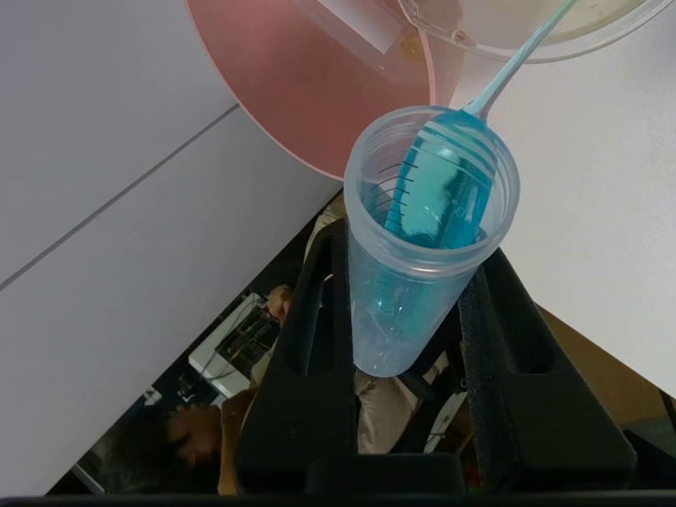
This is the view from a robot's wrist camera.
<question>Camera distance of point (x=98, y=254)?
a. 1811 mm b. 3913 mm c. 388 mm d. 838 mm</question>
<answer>c</answer>
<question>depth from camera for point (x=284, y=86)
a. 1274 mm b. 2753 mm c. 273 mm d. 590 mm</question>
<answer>c</answer>
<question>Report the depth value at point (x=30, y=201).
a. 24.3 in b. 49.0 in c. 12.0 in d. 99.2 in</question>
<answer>c</answer>
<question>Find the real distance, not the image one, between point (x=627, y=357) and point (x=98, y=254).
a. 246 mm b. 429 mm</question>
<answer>b</answer>
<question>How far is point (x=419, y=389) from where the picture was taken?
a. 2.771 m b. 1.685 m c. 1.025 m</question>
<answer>c</answer>
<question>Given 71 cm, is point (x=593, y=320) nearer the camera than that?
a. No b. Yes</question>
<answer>b</answer>
